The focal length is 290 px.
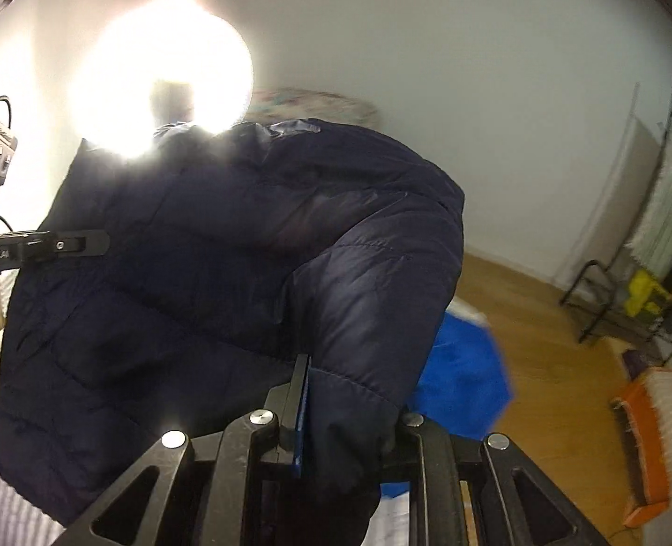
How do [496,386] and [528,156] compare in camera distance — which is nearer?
[496,386]

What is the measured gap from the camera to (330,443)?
76 mm

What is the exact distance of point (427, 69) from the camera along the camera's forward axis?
3.567ft

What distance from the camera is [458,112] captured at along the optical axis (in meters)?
1.185

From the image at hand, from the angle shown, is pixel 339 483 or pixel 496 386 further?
pixel 496 386

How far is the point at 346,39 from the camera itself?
1.053 m

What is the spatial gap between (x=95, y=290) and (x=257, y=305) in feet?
0.339

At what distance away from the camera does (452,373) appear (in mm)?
332

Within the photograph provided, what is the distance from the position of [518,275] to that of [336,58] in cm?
159.3

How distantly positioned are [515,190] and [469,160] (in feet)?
1.075

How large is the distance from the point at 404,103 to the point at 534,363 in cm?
133.0

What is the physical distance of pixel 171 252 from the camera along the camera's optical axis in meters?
0.149

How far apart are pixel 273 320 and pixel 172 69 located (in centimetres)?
48.1

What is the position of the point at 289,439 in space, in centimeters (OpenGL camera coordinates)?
(-1.2, -4.3, -6.6)

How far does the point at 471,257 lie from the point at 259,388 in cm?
166.7

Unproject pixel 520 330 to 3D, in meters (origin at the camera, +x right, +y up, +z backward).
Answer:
(0.870, -0.257, -1.141)

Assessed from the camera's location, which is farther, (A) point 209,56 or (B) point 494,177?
(B) point 494,177

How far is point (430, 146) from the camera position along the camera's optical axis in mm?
1317

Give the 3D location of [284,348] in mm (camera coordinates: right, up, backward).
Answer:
(-26, -39, -143)

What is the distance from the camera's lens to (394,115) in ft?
4.119

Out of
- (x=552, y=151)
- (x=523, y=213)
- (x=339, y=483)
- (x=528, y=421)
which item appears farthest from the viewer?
(x=523, y=213)

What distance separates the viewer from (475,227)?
1521 mm

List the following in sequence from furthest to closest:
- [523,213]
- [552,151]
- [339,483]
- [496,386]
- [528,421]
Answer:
[523,213], [552,151], [528,421], [496,386], [339,483]
